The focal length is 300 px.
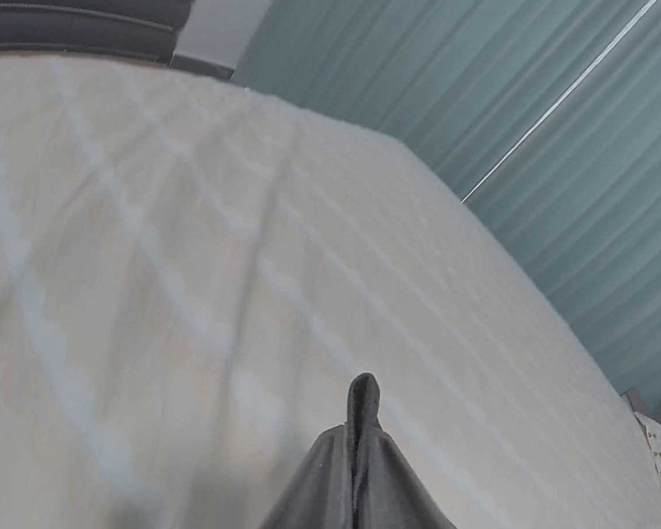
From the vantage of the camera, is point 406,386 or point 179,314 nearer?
point 179,314

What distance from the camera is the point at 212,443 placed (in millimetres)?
120

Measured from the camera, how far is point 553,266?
1119 mm

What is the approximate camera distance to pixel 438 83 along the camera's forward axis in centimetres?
119.7

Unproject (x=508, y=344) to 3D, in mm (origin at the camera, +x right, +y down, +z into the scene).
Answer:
(265, 118, 393)

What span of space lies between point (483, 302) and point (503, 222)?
96.1cm

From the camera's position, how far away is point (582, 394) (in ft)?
1.56

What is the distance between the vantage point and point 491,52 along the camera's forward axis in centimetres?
103.3

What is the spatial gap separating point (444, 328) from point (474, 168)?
1155 mm

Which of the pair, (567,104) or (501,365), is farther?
(567,104)

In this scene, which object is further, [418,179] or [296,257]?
[418,179]

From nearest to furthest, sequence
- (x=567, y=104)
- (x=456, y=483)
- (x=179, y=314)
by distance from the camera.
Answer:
(x=179, y=314) → (x=456, y=483) → (x=567, y=104)

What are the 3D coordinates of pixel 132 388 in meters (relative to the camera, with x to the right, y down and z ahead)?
(-0.090, 0.054, 0.115)

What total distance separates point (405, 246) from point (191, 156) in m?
0.28

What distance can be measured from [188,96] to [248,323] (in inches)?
12.42

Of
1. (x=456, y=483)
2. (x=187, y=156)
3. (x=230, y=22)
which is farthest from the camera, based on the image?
(x=230, y=22)

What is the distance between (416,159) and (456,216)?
33.0cm

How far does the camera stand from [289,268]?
23.3 centimetres

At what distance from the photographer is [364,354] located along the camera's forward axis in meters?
0.22

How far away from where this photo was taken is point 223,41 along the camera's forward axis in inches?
61.40

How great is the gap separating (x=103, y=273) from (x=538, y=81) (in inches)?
58.91

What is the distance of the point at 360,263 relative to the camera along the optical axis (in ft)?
0.98

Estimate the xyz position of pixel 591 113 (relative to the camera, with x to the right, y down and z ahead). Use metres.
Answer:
(1.048, -0.637, 0.880)
